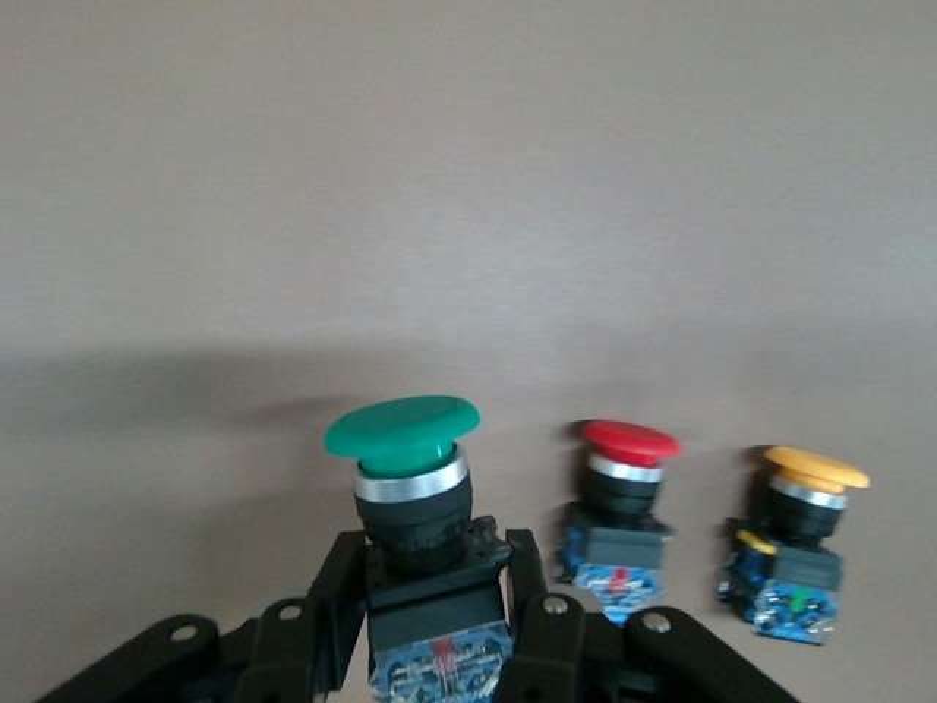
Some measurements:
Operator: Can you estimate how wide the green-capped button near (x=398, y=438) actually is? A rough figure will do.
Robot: About 3 centimeters.
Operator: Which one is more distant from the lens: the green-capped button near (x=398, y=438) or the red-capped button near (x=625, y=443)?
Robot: The red-capped button.
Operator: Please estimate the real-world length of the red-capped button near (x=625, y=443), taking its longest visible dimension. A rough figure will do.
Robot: About 4 centimeters.
